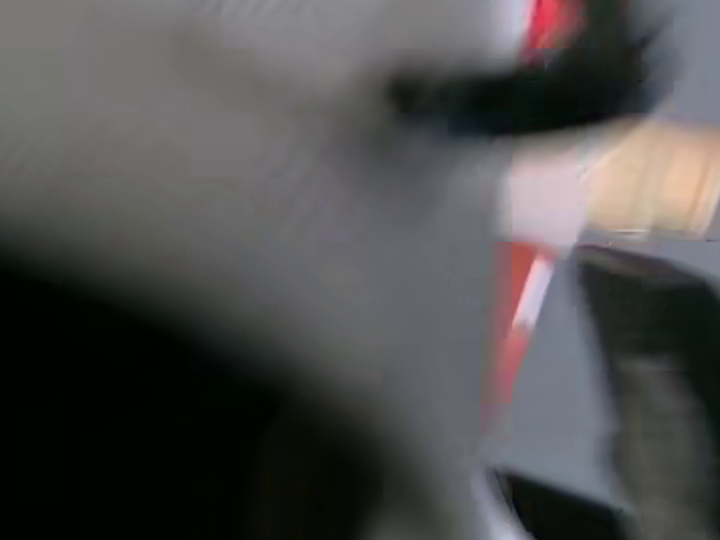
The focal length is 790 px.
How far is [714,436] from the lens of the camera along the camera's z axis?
77 mm

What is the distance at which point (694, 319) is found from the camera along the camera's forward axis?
8.4cm

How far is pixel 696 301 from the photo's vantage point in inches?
3.44

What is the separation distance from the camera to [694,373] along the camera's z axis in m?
0.079

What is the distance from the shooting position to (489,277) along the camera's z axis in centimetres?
9.9

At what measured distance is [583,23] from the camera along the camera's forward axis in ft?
0.284

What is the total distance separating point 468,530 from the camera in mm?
90
